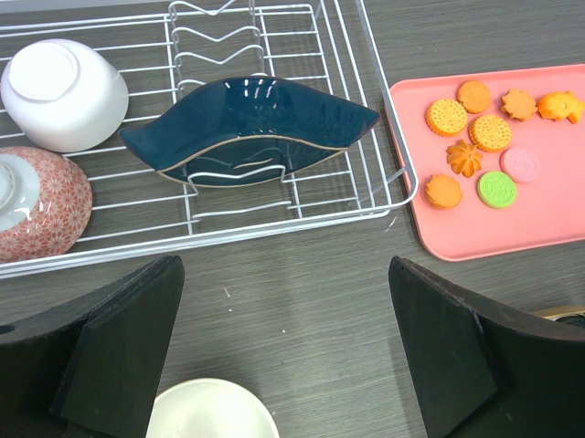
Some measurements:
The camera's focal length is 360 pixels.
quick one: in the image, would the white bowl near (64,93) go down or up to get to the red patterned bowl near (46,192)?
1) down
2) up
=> 1) down
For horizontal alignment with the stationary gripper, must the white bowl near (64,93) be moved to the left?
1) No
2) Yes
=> 1) No
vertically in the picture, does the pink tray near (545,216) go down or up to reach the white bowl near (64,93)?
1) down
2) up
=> 2) up
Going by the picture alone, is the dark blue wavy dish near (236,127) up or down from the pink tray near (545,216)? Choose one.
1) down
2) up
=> 2) up
